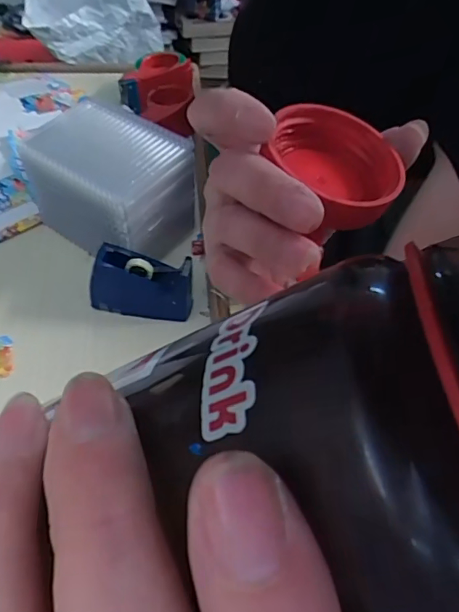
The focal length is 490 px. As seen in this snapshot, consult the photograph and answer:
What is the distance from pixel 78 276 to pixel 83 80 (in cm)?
56.7

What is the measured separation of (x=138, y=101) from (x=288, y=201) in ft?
2.88

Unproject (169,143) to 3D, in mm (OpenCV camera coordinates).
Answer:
(-82, -222, 672)

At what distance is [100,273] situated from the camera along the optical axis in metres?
0.65

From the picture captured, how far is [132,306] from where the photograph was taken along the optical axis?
67.2 centimetres

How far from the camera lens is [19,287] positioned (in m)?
0.70

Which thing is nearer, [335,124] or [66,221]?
[335,124]

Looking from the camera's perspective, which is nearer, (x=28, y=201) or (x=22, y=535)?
(x=22, y=535)

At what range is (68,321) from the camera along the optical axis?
0.68 metres

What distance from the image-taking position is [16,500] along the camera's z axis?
0.08 metres

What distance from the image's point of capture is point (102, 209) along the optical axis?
24.79 inches

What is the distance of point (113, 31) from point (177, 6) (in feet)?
2.64

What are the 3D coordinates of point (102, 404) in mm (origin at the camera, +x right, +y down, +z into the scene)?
(-21, 16, 80)

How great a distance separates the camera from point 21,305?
0.69m

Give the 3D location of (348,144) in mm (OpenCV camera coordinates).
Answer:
(50, -68, 208)

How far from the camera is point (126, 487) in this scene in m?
0.07

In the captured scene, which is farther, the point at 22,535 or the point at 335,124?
the point at 335,124

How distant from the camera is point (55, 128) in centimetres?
68.2

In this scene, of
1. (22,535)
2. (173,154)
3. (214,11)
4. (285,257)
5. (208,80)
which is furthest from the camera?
(208,80)

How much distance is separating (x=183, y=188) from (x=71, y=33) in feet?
2.63

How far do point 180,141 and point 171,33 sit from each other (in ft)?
5.13

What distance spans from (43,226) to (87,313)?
7.08 inches

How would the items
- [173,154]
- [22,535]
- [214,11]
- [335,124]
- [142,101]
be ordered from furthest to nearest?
[214,11] > [142,101] > [173,154] > [335,124] > [22,535]
